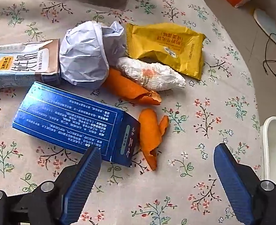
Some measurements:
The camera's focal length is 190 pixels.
Input: Range to the spot at pixel (267, 61)?
Output: It's roughly 79.5 cm from the lens.
Input: Tell me: the crumpled white paper ball at (89, 52) or the yellow snack packet at (167, 45), which is nearer the camera?
Output: Looks like the crumpled white paper ball.
Input: In this image, which is closer: the blue box at (74, 123) or the spot at pixel (172, 180)?
Output: The blue box at (74, 123).
Input: delta depth the spot at pixel (243, 140) vs the floral tablecloth at (6, 157)?
Output: Roughly 9.4 cm.
Input: the spot at pixel (95, 140) or the white wrapper at (152, 75) nearer to camera
Output: The spot at pixel (95, 140), it seems.
